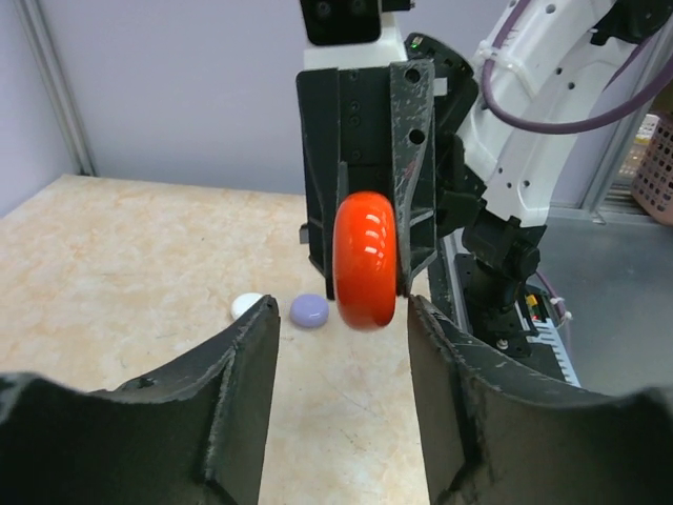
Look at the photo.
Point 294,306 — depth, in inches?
About 20.6 in from the camera.
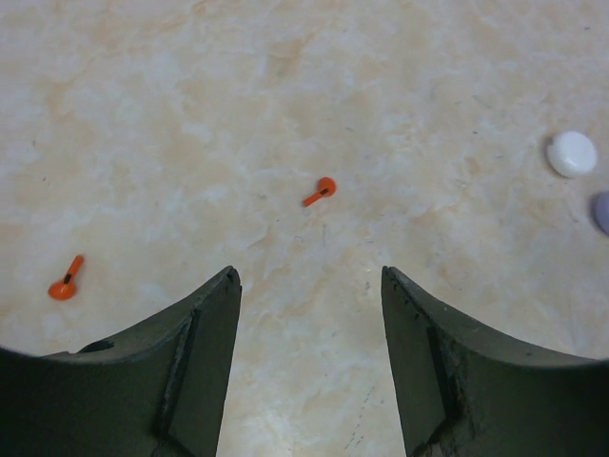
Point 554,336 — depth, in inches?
About 13.0 in from the camera.
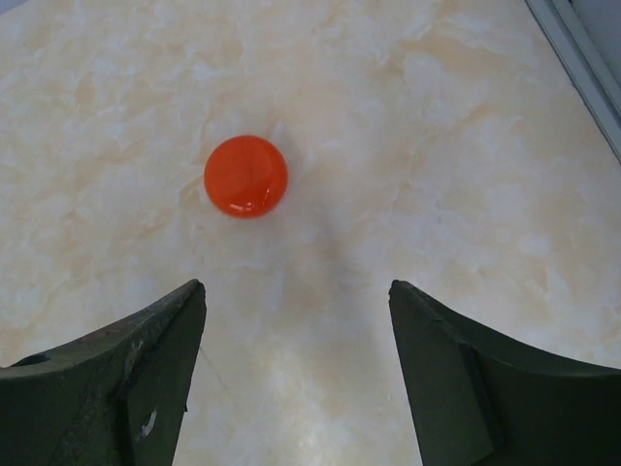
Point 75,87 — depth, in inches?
About 9.8 in from the camera.
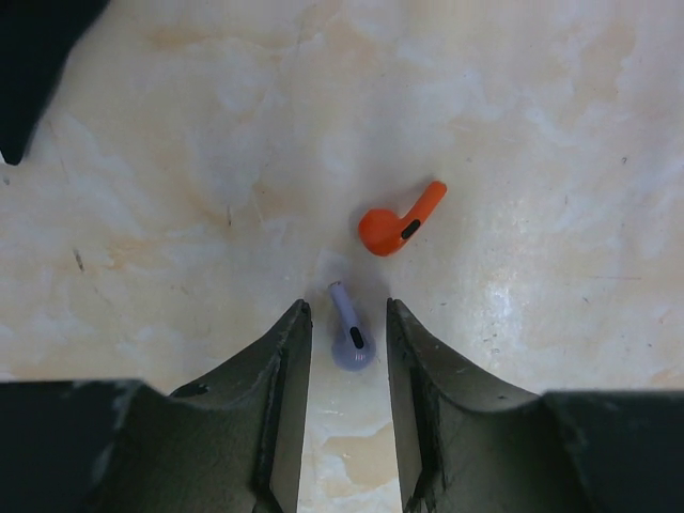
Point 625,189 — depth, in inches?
About 5.7 in from the camera.
